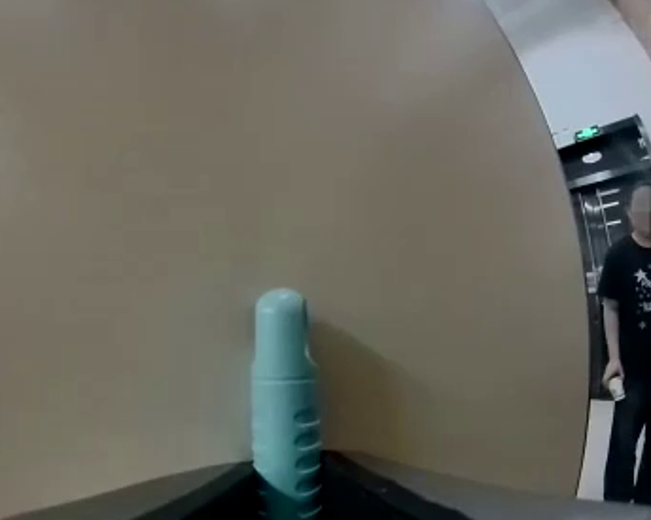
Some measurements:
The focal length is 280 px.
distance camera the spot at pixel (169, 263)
From the lens, the spot at pixel (169, 263) is about 95 mm away.

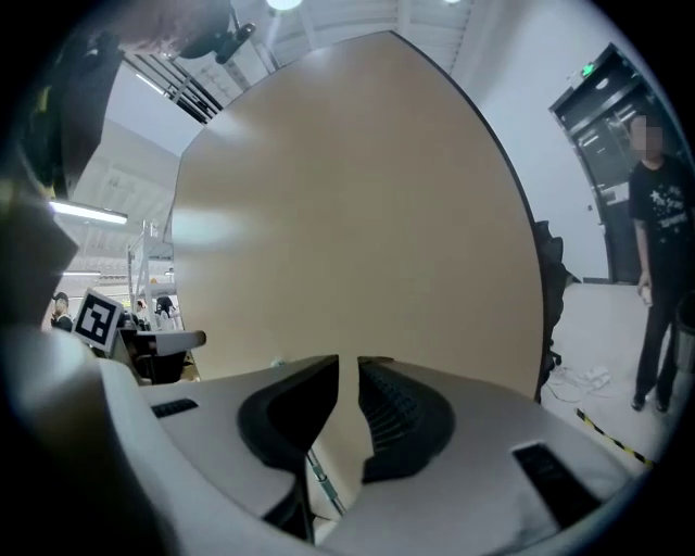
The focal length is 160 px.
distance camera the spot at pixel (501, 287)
From the lens, the spot at pixel (501, 287) is about 175 mm away.

